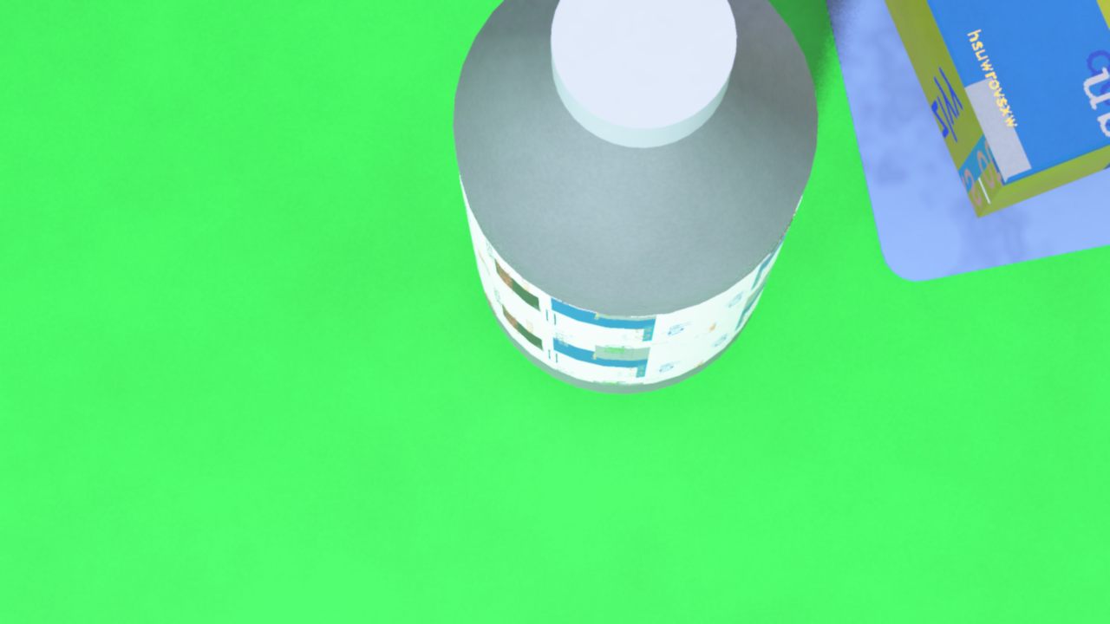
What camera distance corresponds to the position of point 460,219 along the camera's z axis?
1.897 ft

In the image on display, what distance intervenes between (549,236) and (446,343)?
0.442 ft

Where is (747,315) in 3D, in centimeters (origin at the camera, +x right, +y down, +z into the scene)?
(4.2, 0.1, 54.3)

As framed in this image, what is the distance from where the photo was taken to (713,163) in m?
0.428

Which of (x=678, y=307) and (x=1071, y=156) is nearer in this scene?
(x=678, y=307)

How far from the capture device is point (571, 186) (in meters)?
0.431

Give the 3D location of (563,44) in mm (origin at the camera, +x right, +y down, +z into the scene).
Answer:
(1, -43, 402)

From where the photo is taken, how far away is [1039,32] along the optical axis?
544mm

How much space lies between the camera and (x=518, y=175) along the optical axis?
1.439 feet

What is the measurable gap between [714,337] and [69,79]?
0.170 m

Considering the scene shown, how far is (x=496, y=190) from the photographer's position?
445 millimetres

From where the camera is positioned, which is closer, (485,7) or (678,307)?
(678,307)

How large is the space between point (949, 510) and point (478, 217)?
6.35 inches

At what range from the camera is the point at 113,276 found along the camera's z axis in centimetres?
57.7

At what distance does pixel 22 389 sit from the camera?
22.53 inches

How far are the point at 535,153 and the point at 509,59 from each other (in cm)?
1.9

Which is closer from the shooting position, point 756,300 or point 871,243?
point 756,300
